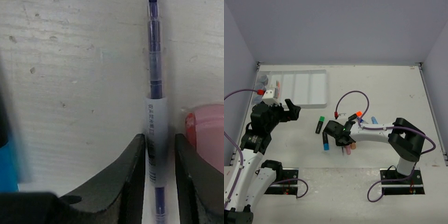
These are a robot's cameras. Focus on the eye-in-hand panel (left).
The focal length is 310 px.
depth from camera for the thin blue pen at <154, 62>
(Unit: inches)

5.2 inches.

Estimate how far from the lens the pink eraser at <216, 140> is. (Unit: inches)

5.3 inches.

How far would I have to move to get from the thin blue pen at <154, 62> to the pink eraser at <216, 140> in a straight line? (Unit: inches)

1.8 inches.

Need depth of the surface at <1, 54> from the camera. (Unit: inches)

5.6 inches.

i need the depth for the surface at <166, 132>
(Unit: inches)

5.7 inches.

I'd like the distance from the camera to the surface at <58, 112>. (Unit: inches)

6.0 inches.

